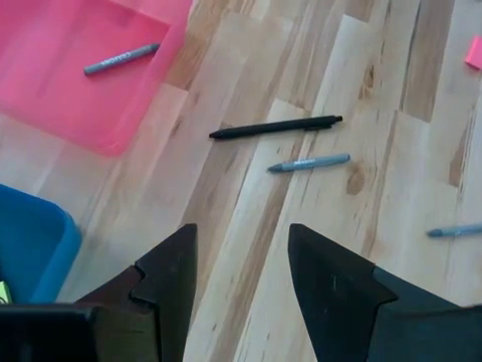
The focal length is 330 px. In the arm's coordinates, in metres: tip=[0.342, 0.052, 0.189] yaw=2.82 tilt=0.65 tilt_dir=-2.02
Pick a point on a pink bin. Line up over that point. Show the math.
Pink bin: pixel (3, 50)
Going straight down, the gripper lands at: (211, 267)
Offset right in the picture ≈ -0.219 m
Offset up in the picture ≈ 0.218 m
Picture right, in the arm's axes = (cos(yaw), sin(yaw)) = (cos(2.82), sin(2.82)) = (-0.949, 0.316)
Picture up, in the arm's axes = (-sin(yaw), cos(yaw)) = (-0.316, -0.949)
Move = offset right × picture right + offset up × picture up = -0.219 × (-0.949, 0.316) + 0.218 × (-0.316, -0.949) = (0.139, -0.276) m
Target = tip + move = (0.342, 0.052) + (0.139, -0.276) = (0.481, -0.224) m
Length of the move = √(0.139² + (-0.276)²) = 0.309 m
Lined up before moving (within 0.02 m)? 0.309 ≥ 0.02, so no
